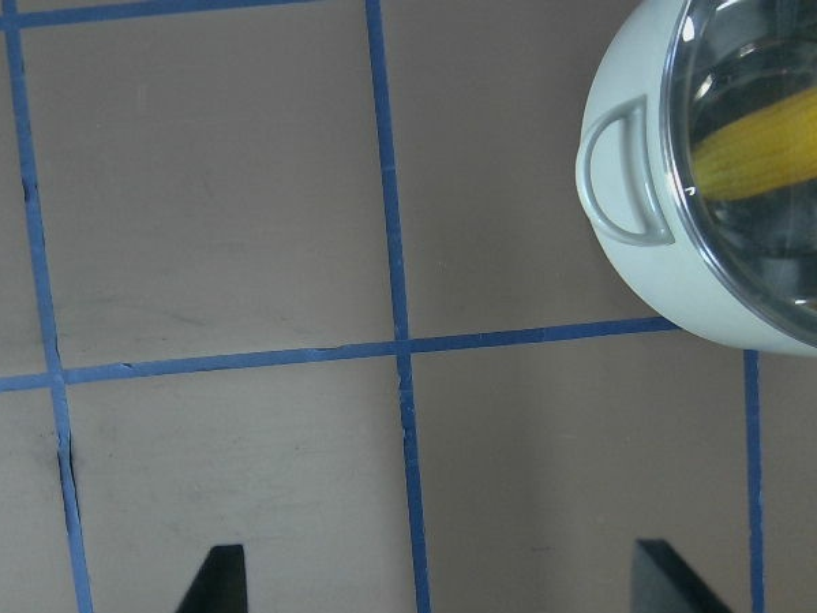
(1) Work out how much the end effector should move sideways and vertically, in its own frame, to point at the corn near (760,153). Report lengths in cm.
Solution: Go 19.1 centimeters to the right and 13.3 centimeters up.
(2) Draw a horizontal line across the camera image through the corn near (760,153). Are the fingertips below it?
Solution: Yes.
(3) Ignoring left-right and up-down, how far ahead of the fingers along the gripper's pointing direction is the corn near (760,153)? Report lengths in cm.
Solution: 19.4 centimeters along the approach axis.
